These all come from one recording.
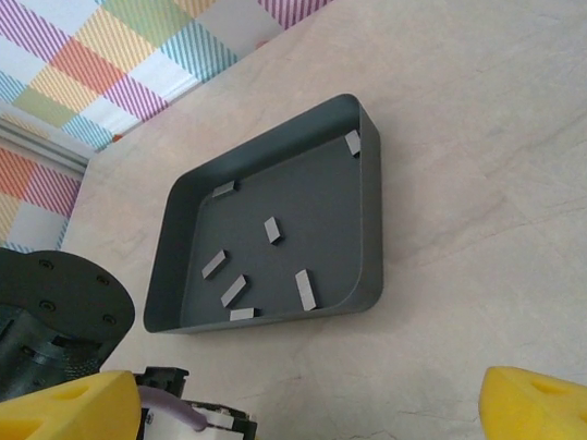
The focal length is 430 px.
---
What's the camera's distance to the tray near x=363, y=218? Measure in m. 0.308 m
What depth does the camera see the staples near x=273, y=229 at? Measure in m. 0.407 m
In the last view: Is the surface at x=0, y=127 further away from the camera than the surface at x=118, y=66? yes
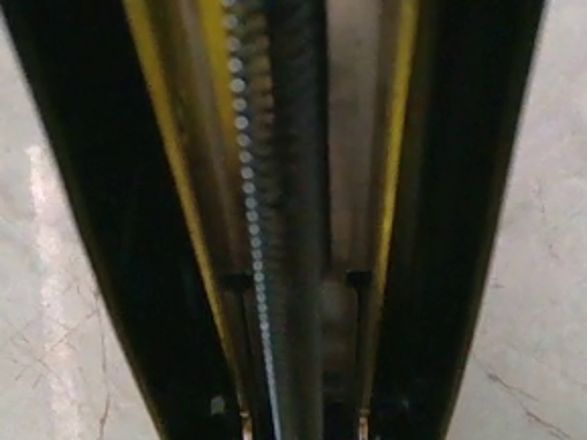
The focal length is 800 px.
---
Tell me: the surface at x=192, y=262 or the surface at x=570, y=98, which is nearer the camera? the surface at x=192, y=262
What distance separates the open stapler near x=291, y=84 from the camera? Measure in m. 0.045 m
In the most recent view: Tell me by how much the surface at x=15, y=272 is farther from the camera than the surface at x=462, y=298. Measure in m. 0.087 m
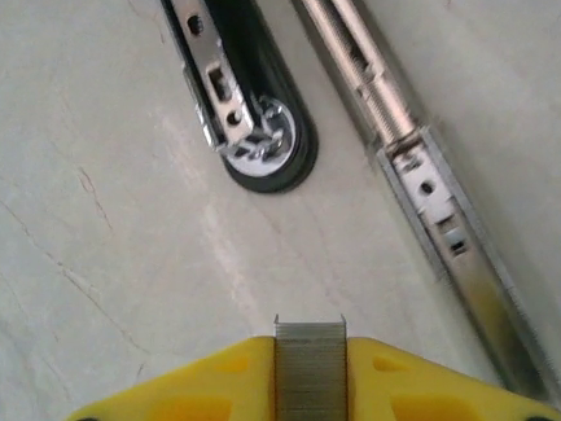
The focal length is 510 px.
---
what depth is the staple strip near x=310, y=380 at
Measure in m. 0.086 m
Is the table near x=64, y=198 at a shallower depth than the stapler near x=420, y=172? no
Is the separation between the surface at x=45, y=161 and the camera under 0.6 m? yes
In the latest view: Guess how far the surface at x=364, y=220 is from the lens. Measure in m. 0.180 m
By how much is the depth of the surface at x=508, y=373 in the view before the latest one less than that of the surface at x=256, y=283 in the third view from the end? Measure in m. 0.275 m
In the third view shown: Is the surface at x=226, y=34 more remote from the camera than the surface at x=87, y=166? no
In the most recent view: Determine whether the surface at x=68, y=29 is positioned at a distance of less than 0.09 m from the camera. no
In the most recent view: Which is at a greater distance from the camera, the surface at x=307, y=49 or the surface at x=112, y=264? the surface at x=112, y=264
